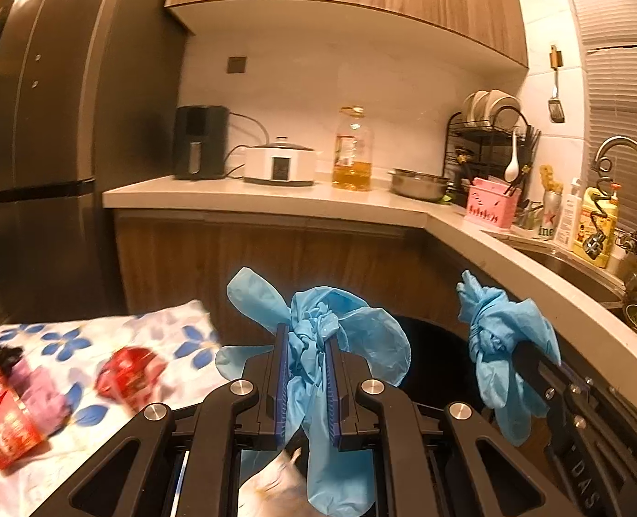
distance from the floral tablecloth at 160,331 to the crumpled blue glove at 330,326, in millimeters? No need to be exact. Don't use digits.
Four hundred three millimetres.
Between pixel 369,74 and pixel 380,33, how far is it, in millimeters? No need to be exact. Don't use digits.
Two hundred twenty-five millimetres.
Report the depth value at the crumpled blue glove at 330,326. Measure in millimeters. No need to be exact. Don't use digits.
One hundred nine millimetres.
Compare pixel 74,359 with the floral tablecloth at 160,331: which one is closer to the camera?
Pixel 74,359.
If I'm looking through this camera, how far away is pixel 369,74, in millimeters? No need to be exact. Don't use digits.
One thousand one hundred twenty-three millimetres.
